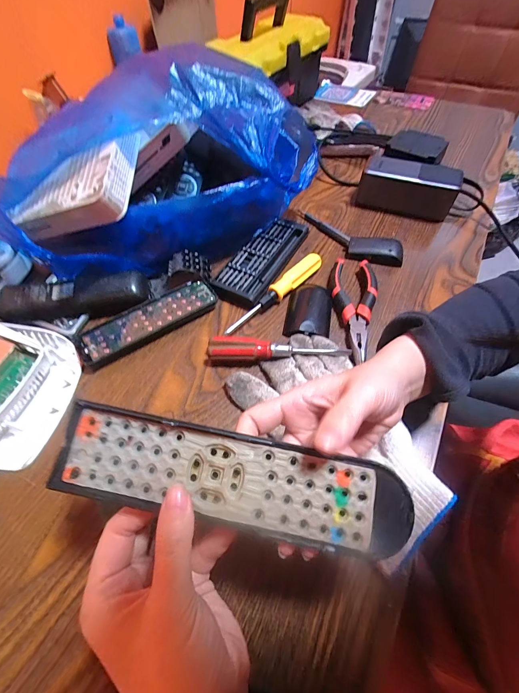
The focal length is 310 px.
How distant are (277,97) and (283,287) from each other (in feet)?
0.726

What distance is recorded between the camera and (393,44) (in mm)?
1082

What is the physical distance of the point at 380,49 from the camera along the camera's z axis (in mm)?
1095

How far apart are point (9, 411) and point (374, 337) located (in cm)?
35.9

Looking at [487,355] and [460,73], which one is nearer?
[487,355]

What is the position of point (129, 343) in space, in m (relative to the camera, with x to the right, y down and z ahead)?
(-0.137, -0.003, 0.320)

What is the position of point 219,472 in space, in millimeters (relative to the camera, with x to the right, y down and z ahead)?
(-23, 70, 169)

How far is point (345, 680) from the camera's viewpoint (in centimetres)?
19.2

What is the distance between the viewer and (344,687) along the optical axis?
7.49 inches

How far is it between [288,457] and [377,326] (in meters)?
0.223

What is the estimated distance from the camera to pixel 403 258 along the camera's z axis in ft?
1.293

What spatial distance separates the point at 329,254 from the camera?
412 millimetres

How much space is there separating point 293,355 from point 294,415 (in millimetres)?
114

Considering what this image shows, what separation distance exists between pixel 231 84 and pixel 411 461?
430 millimetres

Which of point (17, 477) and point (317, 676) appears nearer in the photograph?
point (317, 676)

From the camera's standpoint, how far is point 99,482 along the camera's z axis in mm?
167

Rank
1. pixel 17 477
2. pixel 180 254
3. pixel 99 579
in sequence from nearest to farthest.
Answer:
pixel 99 579 < pixel 17 477 < pixel 180 254

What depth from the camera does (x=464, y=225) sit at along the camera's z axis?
0.432 meters

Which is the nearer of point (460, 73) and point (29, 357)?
point (29, 357)

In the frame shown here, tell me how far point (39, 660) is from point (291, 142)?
519 mm

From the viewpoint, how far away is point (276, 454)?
0.170m

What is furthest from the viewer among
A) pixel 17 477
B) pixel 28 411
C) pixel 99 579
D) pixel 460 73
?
pixel 460 73

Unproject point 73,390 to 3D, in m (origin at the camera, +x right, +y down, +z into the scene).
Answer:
(-0.182, 0.044, 0.297)
